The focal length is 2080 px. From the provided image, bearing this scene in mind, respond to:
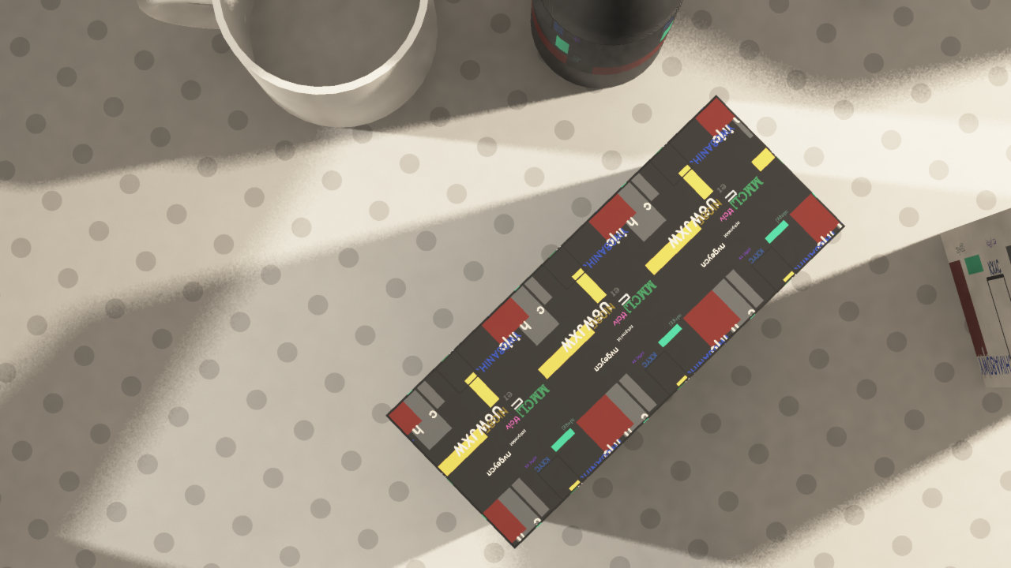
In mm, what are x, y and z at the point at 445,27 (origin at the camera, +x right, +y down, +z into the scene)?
(-26, -113, 912)

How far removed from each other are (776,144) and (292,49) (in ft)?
0.707

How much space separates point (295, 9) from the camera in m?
0.908

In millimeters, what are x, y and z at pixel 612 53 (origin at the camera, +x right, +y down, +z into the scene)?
(42, -90, 814)

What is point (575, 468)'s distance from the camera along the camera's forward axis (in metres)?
0.704

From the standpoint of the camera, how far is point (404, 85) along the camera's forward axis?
868 mm

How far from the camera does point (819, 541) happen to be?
0.900 meters

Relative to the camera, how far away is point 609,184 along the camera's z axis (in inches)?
35.75

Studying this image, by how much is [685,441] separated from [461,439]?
0.220 m

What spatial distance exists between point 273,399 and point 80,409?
8.4cm

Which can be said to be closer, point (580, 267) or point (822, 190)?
point (580, 267)

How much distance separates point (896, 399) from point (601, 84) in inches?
7.38

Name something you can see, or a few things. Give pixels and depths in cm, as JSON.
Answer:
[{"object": "box", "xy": [615, 321], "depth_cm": 70.6}]

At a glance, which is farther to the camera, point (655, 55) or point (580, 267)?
point (655, 55)

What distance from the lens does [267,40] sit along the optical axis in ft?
2.977

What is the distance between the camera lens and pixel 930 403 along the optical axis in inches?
35.56

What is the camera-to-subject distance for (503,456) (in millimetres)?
704

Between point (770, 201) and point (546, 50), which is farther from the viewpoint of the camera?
point (546, 50)
